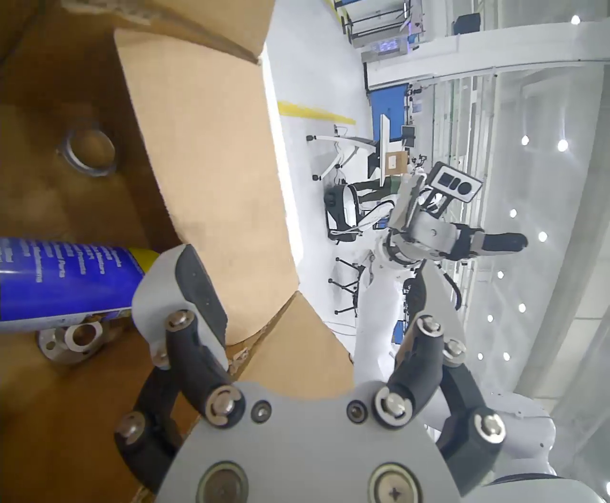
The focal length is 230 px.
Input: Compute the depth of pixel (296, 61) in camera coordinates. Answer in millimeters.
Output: Around 2133 millimeters.
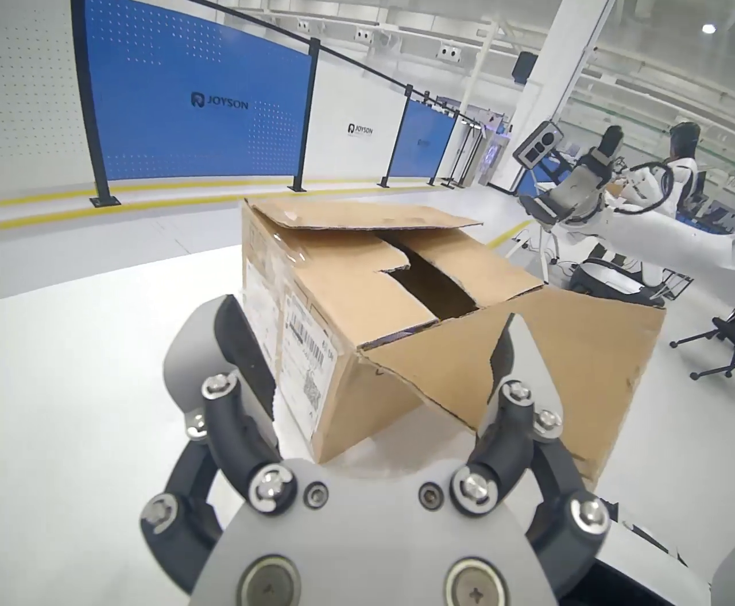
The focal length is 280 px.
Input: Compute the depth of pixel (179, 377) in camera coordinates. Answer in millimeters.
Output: Around 74 millimeters.
